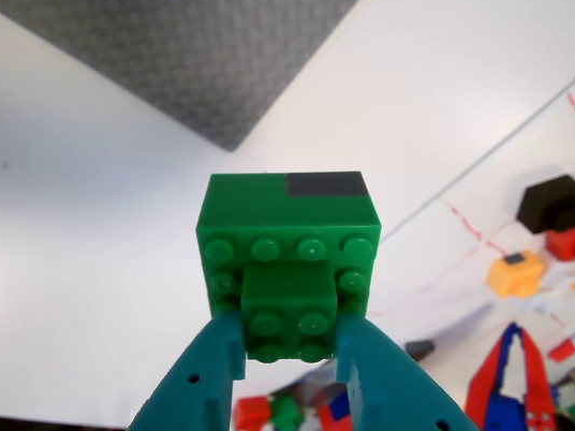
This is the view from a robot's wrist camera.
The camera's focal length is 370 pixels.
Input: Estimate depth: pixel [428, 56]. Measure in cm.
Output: Around 18.1 centimeters.
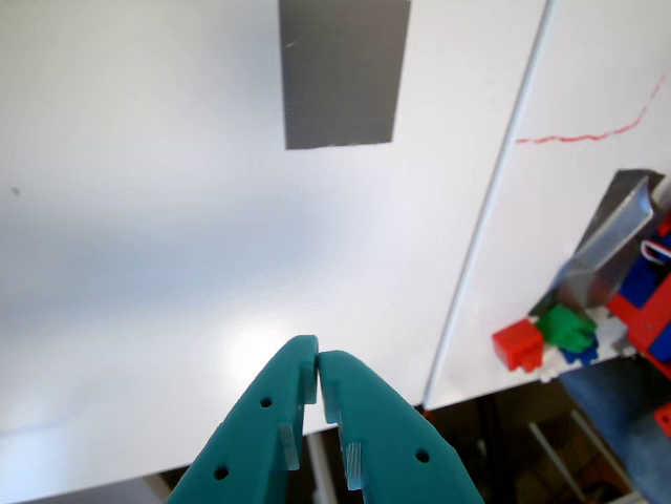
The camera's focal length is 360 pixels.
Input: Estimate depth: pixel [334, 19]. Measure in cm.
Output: Around 12.3 centimeters.
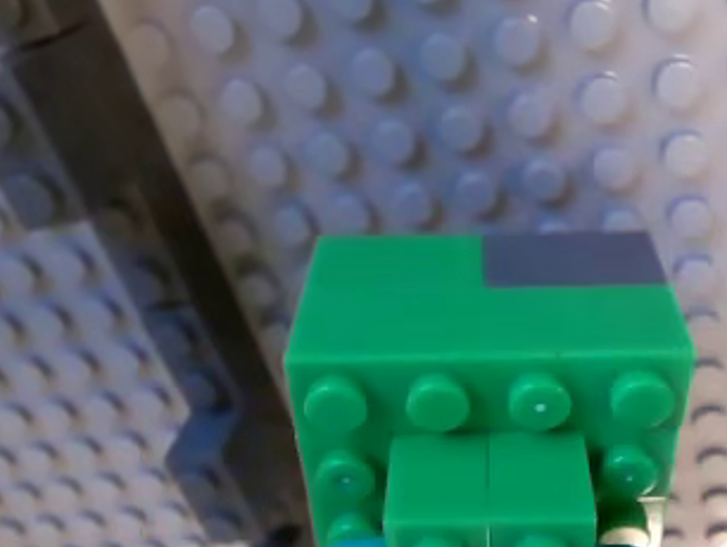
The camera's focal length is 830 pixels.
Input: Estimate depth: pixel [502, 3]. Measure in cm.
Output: Around 8.5 centimeters.
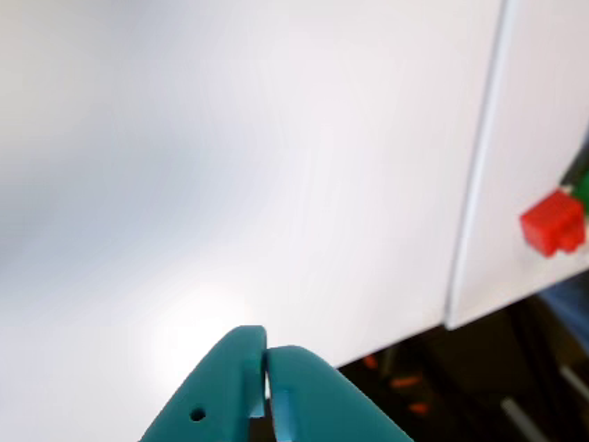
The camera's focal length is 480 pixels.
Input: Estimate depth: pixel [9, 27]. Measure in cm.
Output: Around 14.7 centimeters.
